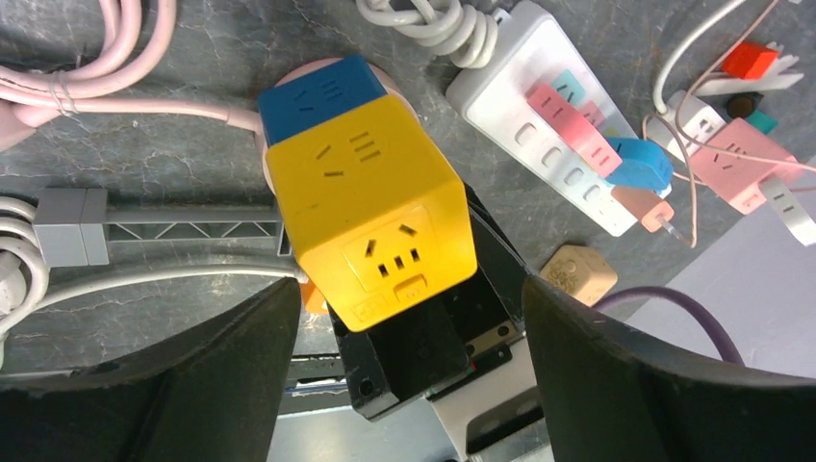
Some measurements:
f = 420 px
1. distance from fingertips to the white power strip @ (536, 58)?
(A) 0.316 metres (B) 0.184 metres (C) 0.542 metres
B
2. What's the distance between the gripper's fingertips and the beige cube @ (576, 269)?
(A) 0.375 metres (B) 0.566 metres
A
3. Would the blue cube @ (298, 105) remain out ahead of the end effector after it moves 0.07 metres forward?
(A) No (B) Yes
B
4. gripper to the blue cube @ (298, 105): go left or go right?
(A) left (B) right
A
